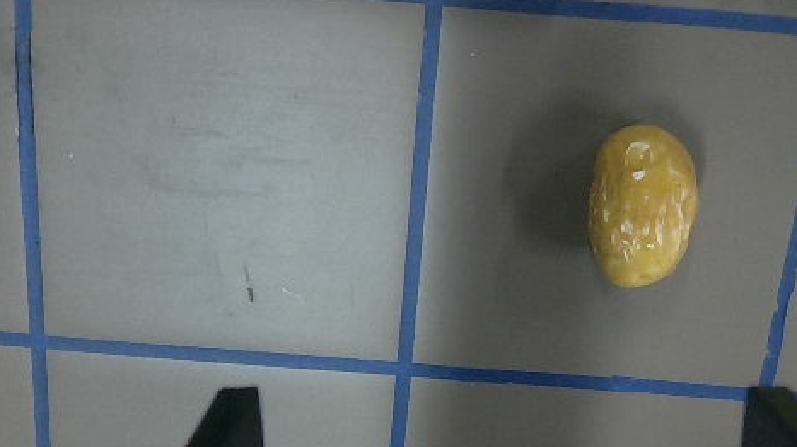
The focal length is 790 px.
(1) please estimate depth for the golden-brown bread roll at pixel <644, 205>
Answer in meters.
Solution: Approx. 0.433 meters
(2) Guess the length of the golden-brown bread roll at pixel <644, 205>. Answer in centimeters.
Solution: Approx. 9.2 centimeters
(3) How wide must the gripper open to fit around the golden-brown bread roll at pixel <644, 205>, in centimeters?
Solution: Approx. 6.0 centimeters
